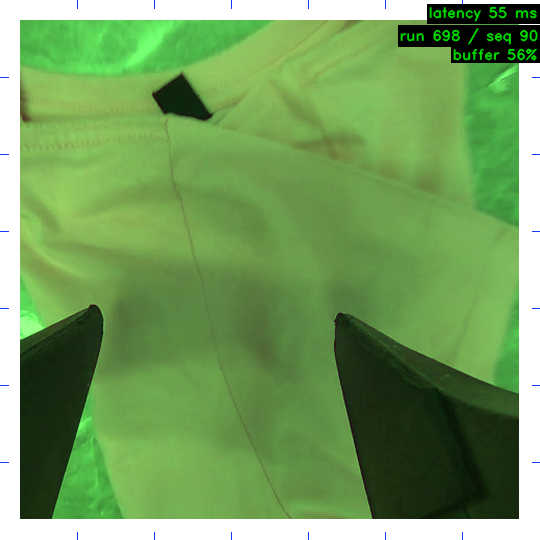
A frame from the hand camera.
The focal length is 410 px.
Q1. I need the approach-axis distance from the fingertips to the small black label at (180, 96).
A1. About 8.5cm

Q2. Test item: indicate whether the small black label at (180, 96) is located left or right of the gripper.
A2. Left

